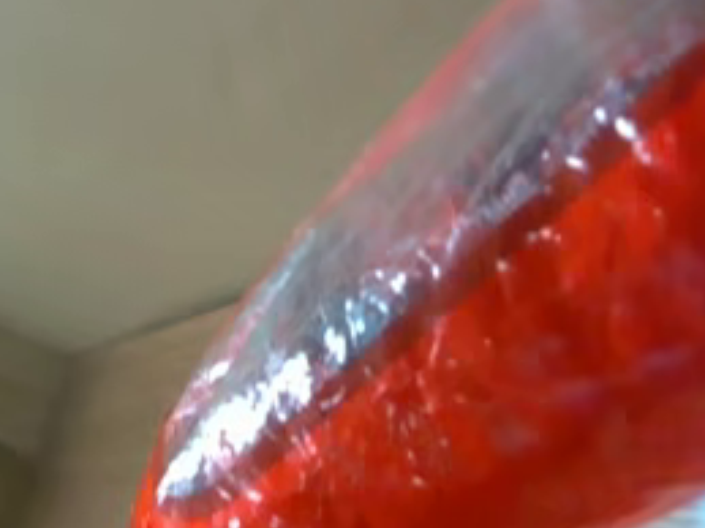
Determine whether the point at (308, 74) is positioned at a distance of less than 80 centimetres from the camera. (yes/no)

Yes.

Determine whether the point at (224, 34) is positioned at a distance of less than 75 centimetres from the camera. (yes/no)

Yes.

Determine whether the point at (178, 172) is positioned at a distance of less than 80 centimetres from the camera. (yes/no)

Yes.

